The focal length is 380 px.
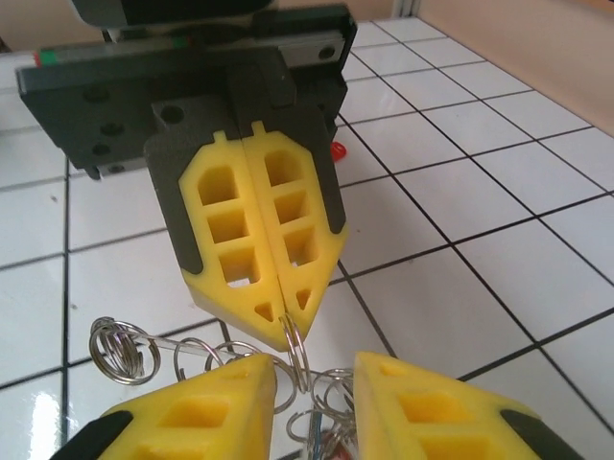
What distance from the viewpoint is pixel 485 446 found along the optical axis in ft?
0.188

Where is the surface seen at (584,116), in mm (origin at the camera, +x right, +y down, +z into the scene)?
(364, -154, 491)

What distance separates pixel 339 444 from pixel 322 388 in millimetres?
35

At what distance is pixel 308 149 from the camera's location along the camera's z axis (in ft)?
0.379

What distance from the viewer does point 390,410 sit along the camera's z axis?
6.4 cm

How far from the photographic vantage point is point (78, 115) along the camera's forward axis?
0.352 feet

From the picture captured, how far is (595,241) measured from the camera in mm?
336

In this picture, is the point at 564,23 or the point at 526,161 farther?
the point at 564,23

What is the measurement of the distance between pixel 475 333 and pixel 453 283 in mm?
44

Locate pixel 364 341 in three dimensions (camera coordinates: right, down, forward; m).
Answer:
(0.039, 0.074, 0.260)

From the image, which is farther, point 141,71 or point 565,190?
point 565,190

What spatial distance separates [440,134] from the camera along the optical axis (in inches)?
17.45

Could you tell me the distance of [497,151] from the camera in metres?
0.424

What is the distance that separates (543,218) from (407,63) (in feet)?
1.101

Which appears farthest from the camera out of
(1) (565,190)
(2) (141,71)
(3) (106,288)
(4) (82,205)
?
(1) (565,190)

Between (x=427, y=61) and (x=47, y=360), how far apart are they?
0.602 m

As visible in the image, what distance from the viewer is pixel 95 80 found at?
0.333 ft

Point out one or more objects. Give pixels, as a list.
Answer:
- keyring (124, 347)
